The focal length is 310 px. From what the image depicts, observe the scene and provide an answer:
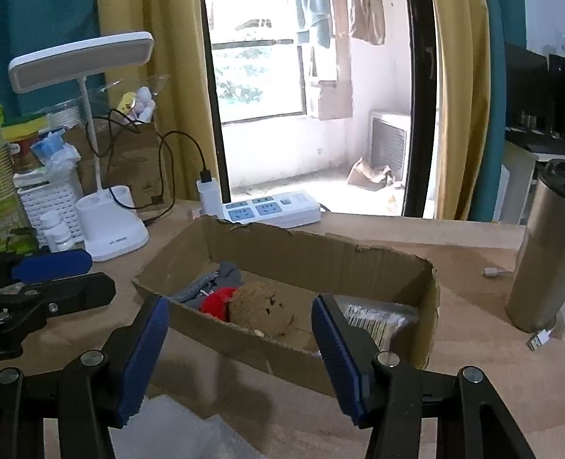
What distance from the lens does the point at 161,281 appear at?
0.983 ft

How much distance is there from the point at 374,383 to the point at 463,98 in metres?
0.92

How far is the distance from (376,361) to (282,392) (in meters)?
0.18

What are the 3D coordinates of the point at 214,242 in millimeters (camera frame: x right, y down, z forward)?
(-82, 16, 361)

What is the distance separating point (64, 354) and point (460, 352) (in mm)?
402

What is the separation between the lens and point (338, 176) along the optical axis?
251.8 cm

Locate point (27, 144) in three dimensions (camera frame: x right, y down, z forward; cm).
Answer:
(-38.4, -13.1, 33.2)

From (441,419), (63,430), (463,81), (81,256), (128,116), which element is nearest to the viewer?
(63,430)

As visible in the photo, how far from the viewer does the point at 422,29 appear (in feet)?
2.83

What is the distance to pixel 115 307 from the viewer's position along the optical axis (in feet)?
1.03

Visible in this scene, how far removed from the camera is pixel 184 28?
1.479ft

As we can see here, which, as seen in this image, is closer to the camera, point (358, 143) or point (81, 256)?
point (81, 256)

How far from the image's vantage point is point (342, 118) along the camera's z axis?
94.30 inches

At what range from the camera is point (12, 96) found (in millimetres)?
428

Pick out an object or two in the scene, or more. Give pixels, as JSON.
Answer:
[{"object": "steel tumbler", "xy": [555, 247]}]

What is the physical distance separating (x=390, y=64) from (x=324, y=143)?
906 millimetres

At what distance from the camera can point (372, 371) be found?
7.7 centimetres

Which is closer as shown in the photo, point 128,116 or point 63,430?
point 63,430
